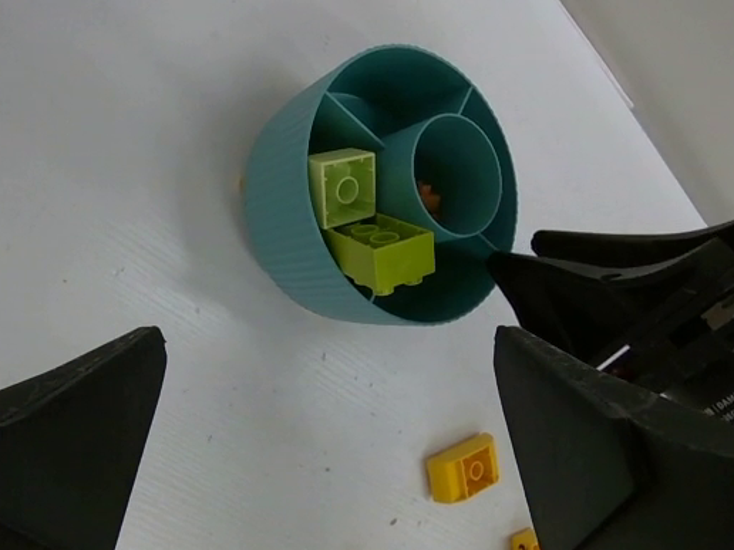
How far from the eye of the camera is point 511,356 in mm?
136

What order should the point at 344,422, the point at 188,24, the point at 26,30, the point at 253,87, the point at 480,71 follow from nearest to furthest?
the point at 26,30, the point at 188,24, the point at 253,87, the point at 344,422, the point at 480,71

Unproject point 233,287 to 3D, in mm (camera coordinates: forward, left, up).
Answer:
(328, 79, -8)

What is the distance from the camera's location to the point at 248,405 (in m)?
0.330

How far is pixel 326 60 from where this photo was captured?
0.376 m

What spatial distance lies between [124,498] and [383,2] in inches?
15.23

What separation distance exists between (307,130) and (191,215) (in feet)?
0.325

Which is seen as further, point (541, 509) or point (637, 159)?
point (637, 159)

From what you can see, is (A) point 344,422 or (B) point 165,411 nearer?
(B) point 165,411

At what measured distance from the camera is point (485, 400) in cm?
45.2

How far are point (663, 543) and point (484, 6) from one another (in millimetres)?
486

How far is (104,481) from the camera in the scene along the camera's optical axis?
11.3cm

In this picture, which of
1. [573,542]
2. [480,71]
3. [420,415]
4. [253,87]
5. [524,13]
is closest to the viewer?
[573,542]

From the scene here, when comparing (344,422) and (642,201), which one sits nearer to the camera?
(344,422)

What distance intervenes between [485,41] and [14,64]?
1.174 feet

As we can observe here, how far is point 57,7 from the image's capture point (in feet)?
0.911

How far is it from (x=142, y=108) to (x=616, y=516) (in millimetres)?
299

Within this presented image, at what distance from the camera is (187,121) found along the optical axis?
0.316m

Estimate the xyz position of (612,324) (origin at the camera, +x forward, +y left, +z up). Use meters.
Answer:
(0.250, -0.109, -0.022)

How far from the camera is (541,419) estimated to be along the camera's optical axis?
0.116 meters

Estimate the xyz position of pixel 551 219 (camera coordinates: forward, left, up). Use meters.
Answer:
(0.517, -0.169, 0.051)

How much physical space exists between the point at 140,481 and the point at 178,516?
3.1cm

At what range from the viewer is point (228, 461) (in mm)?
320
